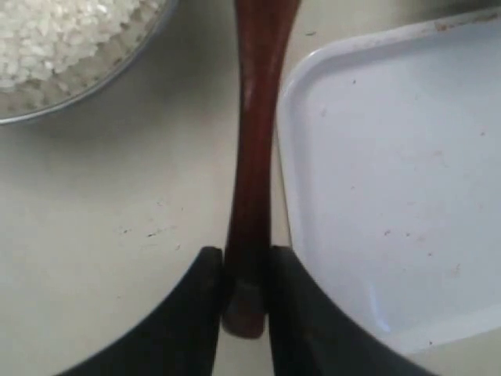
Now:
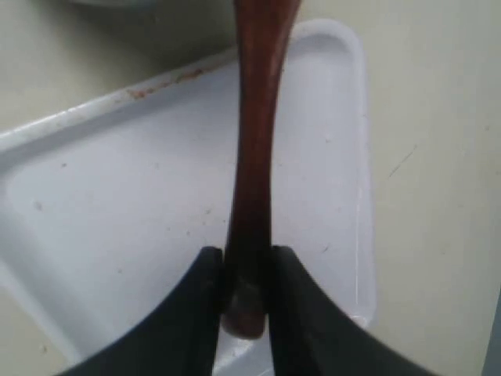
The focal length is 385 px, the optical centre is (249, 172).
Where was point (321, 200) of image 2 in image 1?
out of view
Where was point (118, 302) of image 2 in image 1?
[342, 216]
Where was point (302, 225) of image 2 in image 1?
out of view
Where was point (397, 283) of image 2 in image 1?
out of view
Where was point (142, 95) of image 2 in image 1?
[444, 28]
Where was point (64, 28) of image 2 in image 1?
out of view
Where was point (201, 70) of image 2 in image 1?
[495, 16]
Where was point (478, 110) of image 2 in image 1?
out of view
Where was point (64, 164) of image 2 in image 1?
[357, 80]
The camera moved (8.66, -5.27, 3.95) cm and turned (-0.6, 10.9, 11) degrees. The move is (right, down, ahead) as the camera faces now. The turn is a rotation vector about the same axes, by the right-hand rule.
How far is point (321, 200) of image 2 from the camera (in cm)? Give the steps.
Match in image 1: out of view, so can't triangulate
Depth by eye ≈ 24.6 cm
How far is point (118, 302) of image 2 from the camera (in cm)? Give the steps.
Match in image 1: (342, 216)
Lens distortion: small
Corrected for the turn = (342, 216) rotated by (0.6, -10.9, -11) degrees = (273, 200)
Parallax in x = 273 - 118 = 155 px
Pixels from centre = 273 - 249 = 24 px
Depth = (focal length · move right - pixels from centre · move ahead) / parallax = (385 · 8.66 - 24 · 3.95) / 155 = (3334.1 - 94.8) / 155 = 3239.3 / 155 = 20.9 cm
